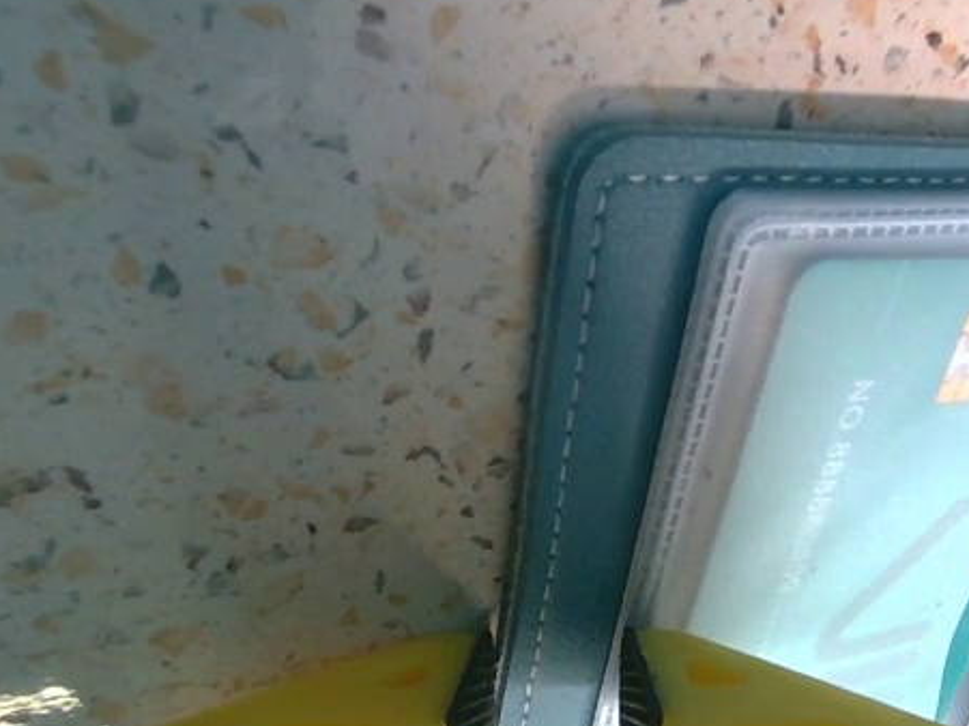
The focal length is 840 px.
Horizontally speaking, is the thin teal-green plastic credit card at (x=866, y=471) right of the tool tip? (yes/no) Yes.
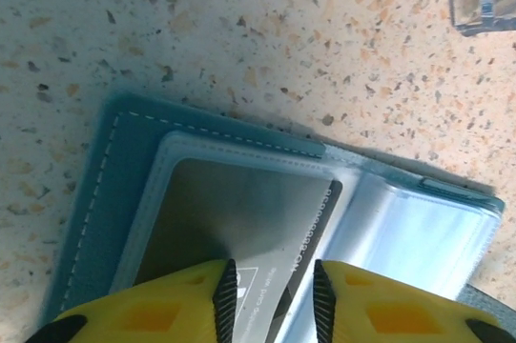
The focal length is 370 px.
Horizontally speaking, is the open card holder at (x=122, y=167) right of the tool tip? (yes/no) No.
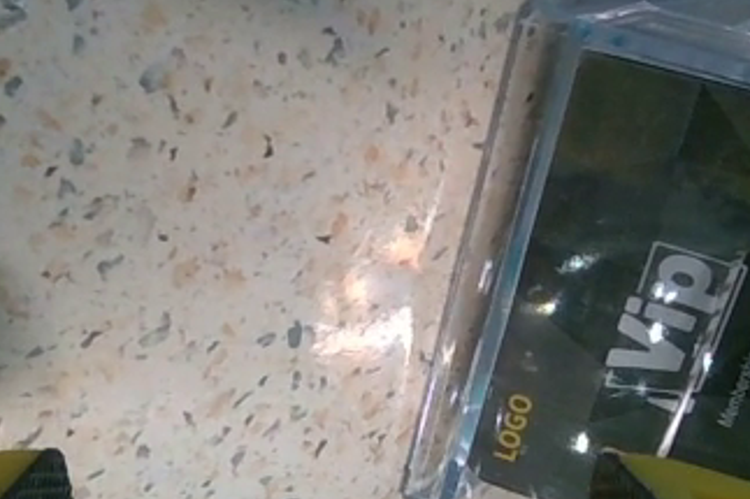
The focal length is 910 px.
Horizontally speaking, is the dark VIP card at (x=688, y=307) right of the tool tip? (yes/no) Yes.
